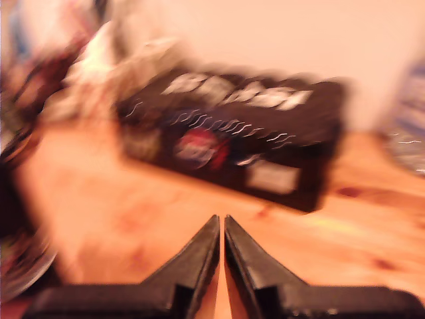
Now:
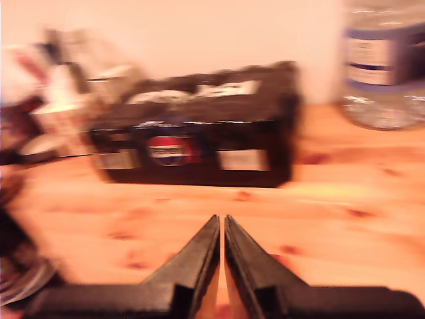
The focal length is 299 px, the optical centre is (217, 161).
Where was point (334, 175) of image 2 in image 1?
[366, 218]
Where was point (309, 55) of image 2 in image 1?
[364, 82]
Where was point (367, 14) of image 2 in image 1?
out of view
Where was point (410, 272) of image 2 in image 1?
out of view
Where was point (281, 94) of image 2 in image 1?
[332, 119]
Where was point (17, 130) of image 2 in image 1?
[43, 82]
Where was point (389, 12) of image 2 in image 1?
out of view
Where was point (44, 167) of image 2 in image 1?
[63, 127]
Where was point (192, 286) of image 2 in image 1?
on the gripper
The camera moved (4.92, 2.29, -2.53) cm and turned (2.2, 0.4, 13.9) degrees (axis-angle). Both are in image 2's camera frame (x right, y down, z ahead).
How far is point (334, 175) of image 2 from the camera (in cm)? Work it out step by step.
Same point in image 1: (366, 218)
Lens distortion: small
With the camera's turn undone = (366, 218) rotated by (-2.2, -0.4, -13.9) degrees = (375, 192)
Disparity in x = 375 - 334 = 41 px
Pixels from centre = 375 - 217 = 158 px
Depth = (focal length * move right - pixels from centre * move ahead) / disparity = (299 * 4.92 - 158 * (-2.53)) / 41 = (1471.08 - (-399.74)) / 41 = 1870.82 / 41 = 45.6 cm
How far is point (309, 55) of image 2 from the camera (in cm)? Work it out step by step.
Same point in image 1: (364, 82)
Lens distortion: small
With the camera's turn undone = (364, 82) rotated by (-2.2, -0.4, -13.9) degrees = (338, 62)
Disparity in x = 338 - 309 = 29 px
Pixels from centre = 338 - 217 = 121 px
Depth = (focal length * move right - pixels from centre * move ahead) / disparity = (299 * 4.92 - 121 * (-2.53)) / 29 = (1471.08 - (-306.13)) / 29 = 1777.21 / 29 = 61.3 cm
